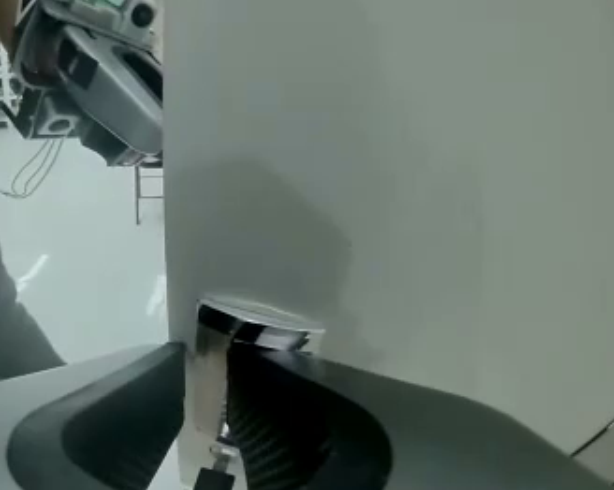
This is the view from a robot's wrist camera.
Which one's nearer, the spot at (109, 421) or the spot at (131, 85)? The spot at (109, 421).
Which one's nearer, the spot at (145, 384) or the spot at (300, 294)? The spot at (145, 384).
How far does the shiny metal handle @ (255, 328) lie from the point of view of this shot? 3.9 in.
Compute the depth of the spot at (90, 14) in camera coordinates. 4.2 in.
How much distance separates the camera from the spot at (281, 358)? 3.7 in.
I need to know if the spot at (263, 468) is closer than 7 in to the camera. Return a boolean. True
